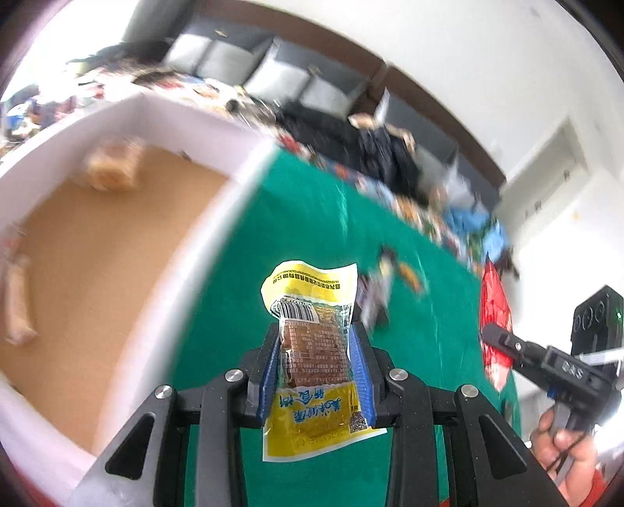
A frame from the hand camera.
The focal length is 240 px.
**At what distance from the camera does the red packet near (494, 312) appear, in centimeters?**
18.9 cm

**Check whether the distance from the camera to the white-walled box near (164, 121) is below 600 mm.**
yes

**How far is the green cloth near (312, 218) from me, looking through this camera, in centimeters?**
44.3 cm

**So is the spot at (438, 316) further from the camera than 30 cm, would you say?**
yes

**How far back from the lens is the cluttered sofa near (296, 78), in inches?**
36.5 in

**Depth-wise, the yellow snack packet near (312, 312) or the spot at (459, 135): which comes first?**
the yellow snack packet near (312, 312)

